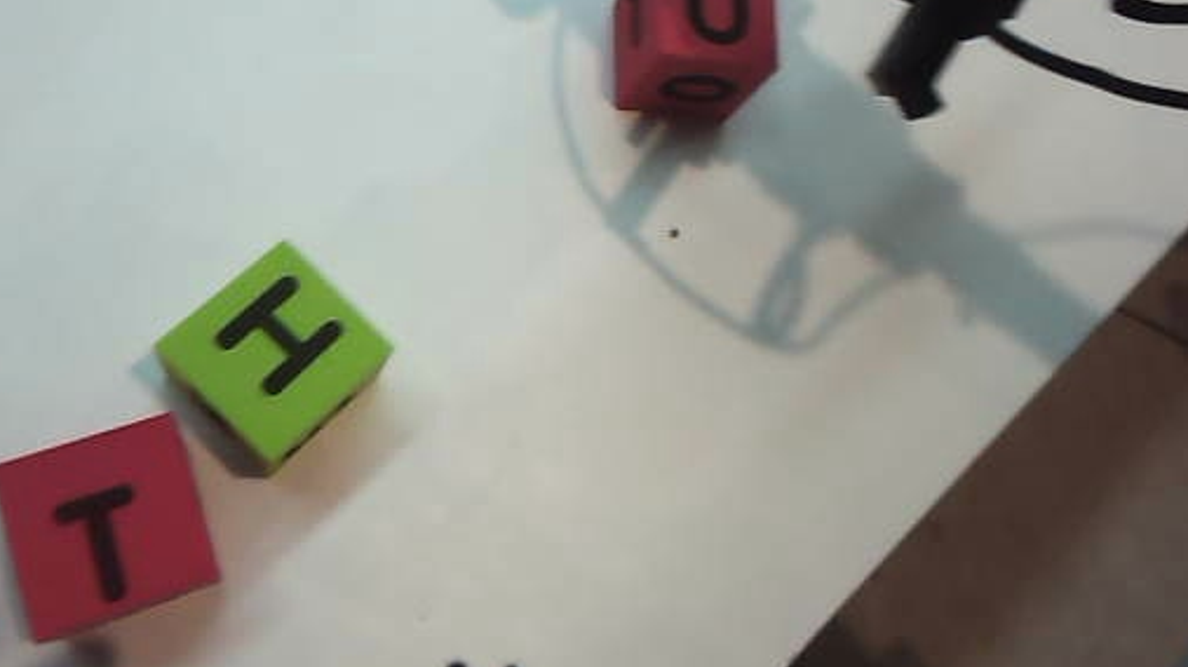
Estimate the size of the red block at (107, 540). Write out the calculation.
Real size: about 5.0 cm
Endpoints: (77, 442), (129, 610)
Size in the image = sqrt((129 - 77)^2 + (610 - 442)^2) = 176 px
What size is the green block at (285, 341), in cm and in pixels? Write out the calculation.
Real size: about 5.2 cm
Endpoints: (212, 409), (338, 293)
Size in the image = sqrt((338 - 212)^2 + (409 - 293)^2) = 171 px
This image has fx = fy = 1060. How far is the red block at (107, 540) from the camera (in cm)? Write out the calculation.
Distance from the camera = focal length * real size / size in the image = 1060 * 5.0 / 176 = 30.1 cm
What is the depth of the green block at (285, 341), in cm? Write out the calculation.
Distance from the camera = focal length * real size / size in the image = 1060 * 5.2 / 171 = 32.2 cm
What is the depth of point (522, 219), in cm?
42.0
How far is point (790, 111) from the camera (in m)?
0.470
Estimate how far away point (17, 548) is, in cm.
29.8
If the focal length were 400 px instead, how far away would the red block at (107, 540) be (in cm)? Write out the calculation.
Distance from the camera = focal length * real size / size in the image = 400 * 5.0 / 176 = 11.4 cm
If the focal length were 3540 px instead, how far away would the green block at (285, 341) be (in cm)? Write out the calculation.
Distance from the camera = focal length * real size / size in the image = 3540 * 5.2 / 171 = 107.6 cm
